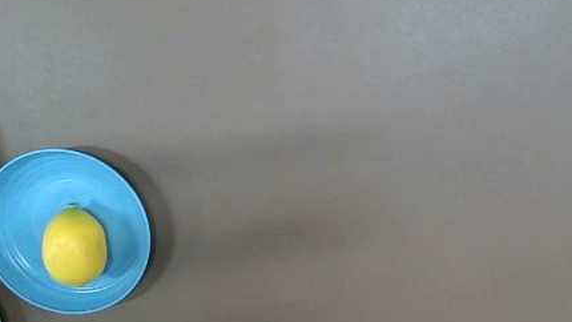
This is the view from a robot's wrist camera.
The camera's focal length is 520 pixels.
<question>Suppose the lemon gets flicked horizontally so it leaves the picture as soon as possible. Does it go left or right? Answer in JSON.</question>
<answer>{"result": "left"}</answer>
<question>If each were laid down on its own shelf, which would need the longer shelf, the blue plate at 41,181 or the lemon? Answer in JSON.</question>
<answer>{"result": "the blue plate"}</answer>
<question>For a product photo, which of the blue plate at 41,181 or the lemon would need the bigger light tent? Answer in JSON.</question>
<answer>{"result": "the blue plate"}</answer>
